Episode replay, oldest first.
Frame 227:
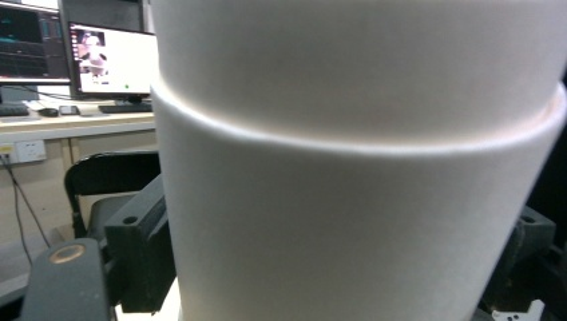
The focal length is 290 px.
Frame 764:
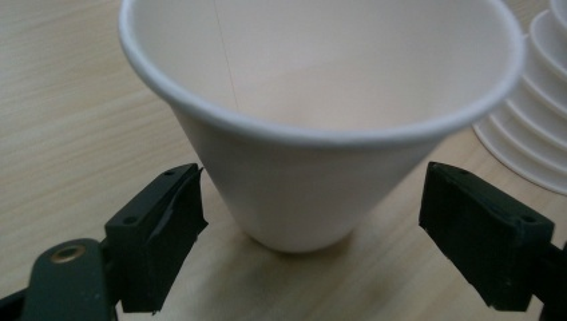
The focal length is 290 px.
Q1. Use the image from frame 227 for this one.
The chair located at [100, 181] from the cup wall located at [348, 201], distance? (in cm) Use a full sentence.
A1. A straight line from the chair located at [100, 181] to the cup wall located at [348, 201] would be 107.3 centimetres long.

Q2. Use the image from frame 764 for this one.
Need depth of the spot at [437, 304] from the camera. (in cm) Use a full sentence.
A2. By my estimate, the spot at [437, 304] is 11.6 centimetres from the camera.

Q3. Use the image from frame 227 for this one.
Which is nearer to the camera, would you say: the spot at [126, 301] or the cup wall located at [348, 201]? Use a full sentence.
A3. Measured from the camera, the closer of the spot at [126, 301] and the cup wall located at [348, 201] is the cup wall located at [348, 201].

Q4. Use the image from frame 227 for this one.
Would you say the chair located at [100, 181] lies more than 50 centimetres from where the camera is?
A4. Yes

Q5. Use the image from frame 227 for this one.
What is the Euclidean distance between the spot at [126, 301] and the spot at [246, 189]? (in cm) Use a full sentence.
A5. The estimated distance from the spot at [246, 189] to the spot at [126, 301] is 5.2 centimetres.

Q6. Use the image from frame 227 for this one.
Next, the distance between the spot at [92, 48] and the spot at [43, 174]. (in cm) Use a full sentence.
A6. The real-world distance between the spot at [92, 48] and the spot at [43, 174] is approximately 68.9 centimetres.

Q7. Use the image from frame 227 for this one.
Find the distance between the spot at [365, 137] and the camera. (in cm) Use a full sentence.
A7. Looking through the camera, the spot at [365, 137] is about 4.1 centimetres away.

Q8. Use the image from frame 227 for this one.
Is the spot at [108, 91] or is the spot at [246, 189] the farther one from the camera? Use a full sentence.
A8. Comparing the spot at [246, 189] and the spot at [108, 91], the more distant object is the spot at [108, 91].

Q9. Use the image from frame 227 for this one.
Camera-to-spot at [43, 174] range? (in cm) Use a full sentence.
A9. The spot at [43, 174] has a depth from the camera of 125.6 centimetres.

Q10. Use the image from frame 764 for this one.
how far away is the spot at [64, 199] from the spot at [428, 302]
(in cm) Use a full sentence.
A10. The Euclidean distance from the spot at [428, 302] to the spot at [64, 199] measures 16.7 centimetres.

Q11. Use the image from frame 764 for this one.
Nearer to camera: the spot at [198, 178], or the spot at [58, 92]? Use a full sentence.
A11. Between the spot at [58, 92] and the spot at [198, 178], the nearer to the camera turns out to be the spot at [198, 178].

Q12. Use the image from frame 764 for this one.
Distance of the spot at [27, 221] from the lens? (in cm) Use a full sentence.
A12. In camera coordinates, the spot at [27, 221] has a depth of 12.9 centimetres.

